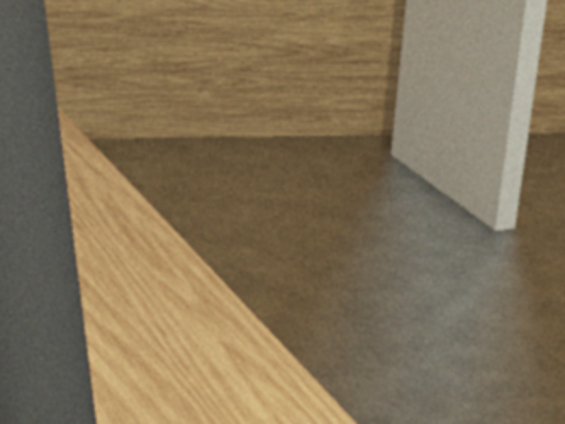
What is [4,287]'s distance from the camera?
479mm

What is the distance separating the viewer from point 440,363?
2.77m

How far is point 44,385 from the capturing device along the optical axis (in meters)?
0.50

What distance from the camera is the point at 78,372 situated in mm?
507

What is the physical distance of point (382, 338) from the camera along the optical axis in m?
2.85

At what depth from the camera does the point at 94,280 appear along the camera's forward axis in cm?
112.2
